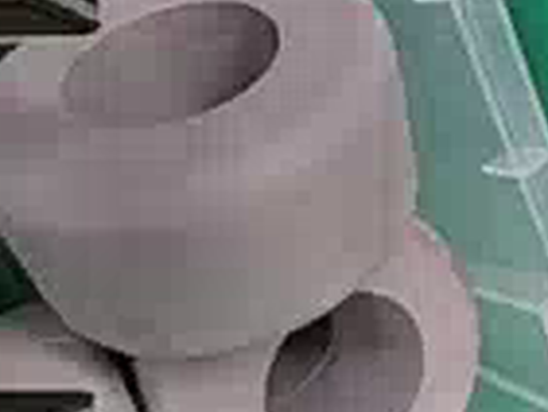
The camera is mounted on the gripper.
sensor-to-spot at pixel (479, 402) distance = 26.6 centimeters
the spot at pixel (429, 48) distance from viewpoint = 20.7 centimeters
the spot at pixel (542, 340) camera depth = 23.5 centimeters
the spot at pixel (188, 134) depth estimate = 17.6 centimeters
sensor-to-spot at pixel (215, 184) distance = 17.0 centimeters
